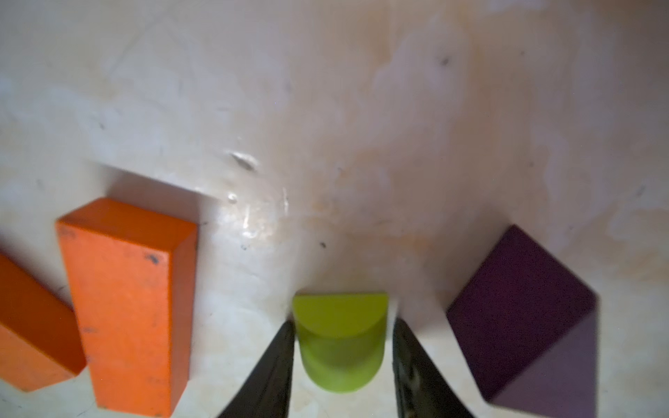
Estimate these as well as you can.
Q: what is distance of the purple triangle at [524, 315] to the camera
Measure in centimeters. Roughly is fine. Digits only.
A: 7
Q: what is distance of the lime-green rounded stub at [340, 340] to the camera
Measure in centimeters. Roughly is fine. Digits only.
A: 8
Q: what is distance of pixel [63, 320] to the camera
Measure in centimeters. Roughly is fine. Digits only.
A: 9
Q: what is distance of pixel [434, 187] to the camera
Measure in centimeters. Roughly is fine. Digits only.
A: 7
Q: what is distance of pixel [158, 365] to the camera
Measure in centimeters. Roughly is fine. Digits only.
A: 9
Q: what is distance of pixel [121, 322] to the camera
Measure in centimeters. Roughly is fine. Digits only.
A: 8
